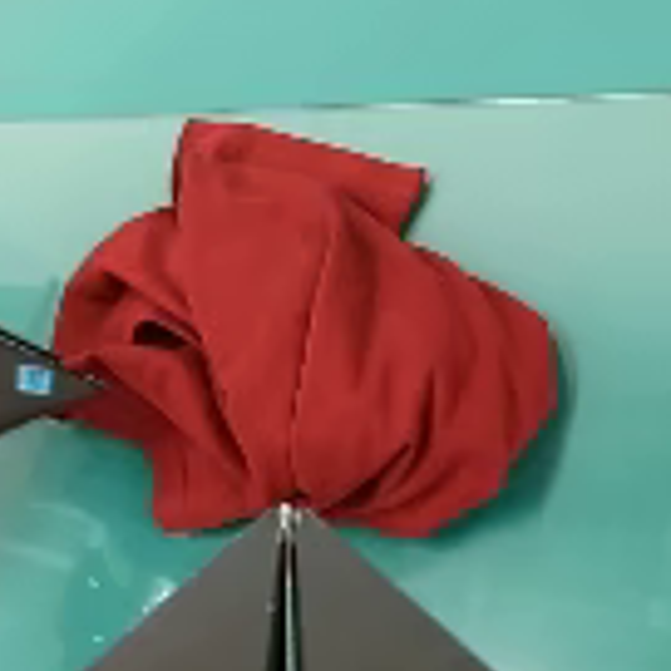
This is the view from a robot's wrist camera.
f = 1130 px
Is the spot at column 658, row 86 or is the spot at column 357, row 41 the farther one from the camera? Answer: the spot at column 357, row 41
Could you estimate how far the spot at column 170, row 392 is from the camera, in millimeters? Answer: approximately 594 millimeters
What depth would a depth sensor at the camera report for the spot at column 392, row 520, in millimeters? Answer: approximately 543 millimeters
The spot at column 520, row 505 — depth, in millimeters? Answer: approximately 553 millimeters
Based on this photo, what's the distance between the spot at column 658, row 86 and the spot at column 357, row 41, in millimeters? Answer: approximately 209 millimeters
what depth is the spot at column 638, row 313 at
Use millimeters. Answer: approximately 580 millimeters
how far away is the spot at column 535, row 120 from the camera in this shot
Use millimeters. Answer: approximately 670 millimeters
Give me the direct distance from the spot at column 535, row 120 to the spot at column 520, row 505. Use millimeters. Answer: approximately 238 millimeters
